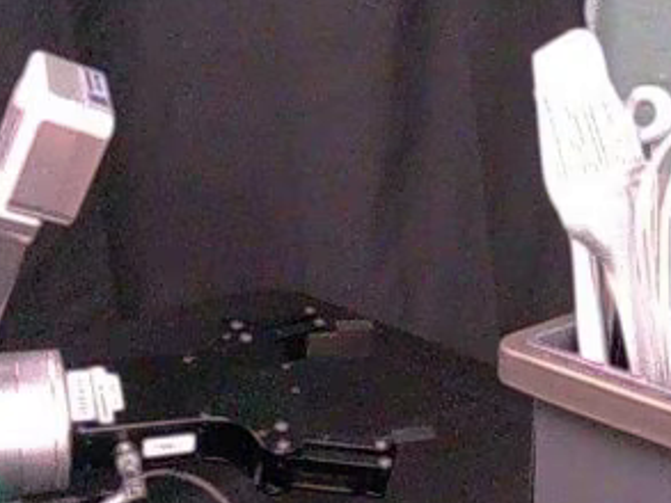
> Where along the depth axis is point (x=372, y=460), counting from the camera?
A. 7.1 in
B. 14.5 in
B
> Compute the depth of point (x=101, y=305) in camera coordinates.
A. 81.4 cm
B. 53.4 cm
A
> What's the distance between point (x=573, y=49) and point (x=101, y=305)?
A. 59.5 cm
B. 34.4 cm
A
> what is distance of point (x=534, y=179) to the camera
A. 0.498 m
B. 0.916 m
B
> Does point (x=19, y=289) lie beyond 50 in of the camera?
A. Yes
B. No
B
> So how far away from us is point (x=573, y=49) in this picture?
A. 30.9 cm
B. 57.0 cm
A
